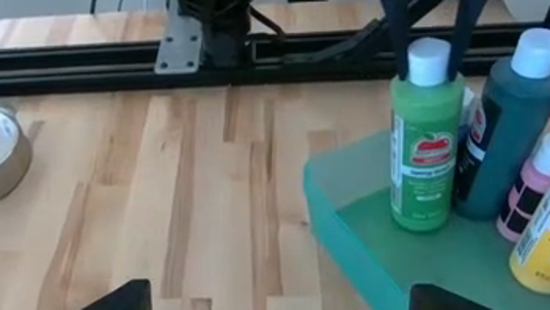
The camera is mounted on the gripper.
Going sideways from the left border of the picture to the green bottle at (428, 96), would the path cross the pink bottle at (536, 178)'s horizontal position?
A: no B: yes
A: no

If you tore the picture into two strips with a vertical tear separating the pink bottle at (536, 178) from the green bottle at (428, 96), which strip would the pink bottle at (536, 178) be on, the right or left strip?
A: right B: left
A: right

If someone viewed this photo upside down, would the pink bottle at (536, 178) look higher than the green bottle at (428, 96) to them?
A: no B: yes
B: yes

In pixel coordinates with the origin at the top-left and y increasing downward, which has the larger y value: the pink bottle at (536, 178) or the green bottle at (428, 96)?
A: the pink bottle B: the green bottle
A: the pink bottle

